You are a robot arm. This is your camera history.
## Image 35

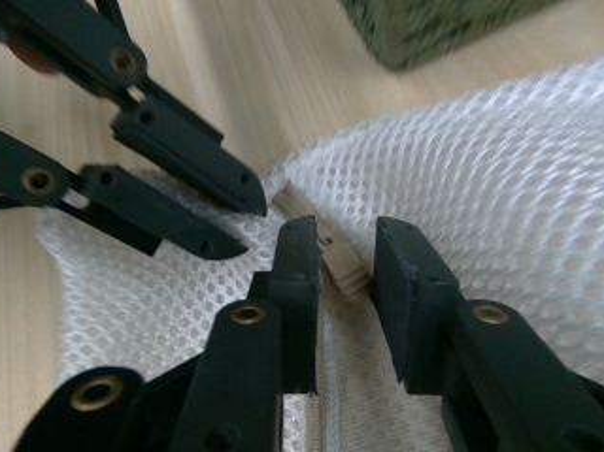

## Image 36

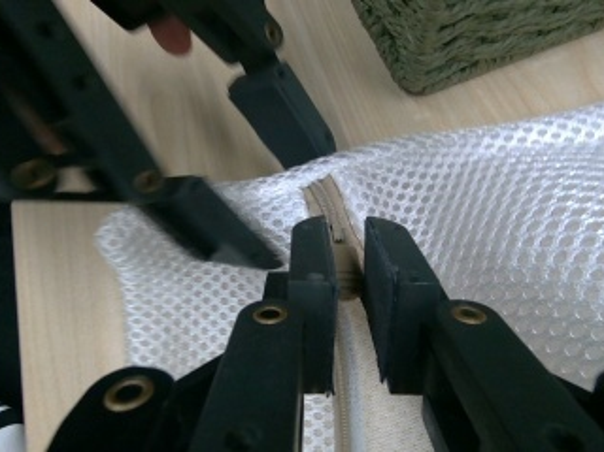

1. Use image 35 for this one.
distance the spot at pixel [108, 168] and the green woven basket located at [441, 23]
0.104 m
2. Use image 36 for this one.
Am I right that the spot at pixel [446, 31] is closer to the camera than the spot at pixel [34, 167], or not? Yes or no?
No
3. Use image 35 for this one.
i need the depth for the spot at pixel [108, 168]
0.084 m
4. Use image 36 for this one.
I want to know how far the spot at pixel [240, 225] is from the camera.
0.127 m
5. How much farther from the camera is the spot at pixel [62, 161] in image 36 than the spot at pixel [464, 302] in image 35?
0.031 m
